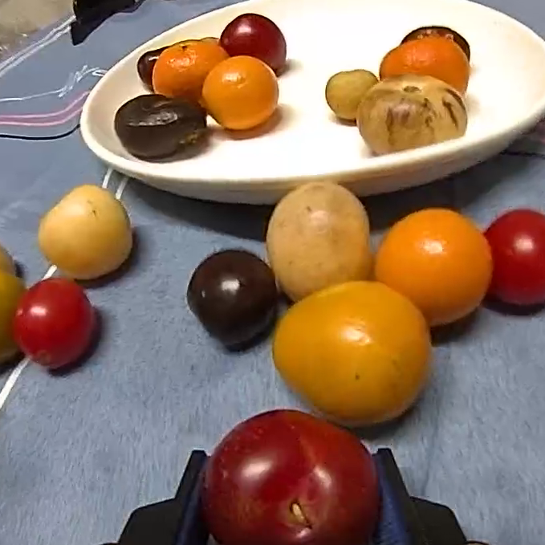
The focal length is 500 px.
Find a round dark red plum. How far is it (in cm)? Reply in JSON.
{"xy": [294, 498], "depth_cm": 9.3}
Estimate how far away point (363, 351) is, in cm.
11.4
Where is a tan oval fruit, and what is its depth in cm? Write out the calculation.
Location: (319, 241)
Endpoints: (267, 252), (370, 222)
Size in the image = sqrt((370 - 267)^2 + (252 - 222)^2) = 107 px
Real size ≈ 3.3 cm
Depth = focal length * real size / size in the image = 500 * 3.3 / 107 = 15.4 cm
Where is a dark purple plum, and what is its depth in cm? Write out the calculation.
Location: (233, 298)
Endpoints: (200, 323), (272, 271)
Size in the image = sqrt((272 - 200)^2 + (323 - 271)^2) = 89 px
Real size ≈ 2.7 cm
Depth = focal length * real size / size in the image = 500 * 2.7 / 89 = 15.2 cm
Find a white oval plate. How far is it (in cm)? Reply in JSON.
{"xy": [502, 81], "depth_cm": 22.5}
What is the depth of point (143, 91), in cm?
27.1
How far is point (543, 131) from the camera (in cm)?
20.7
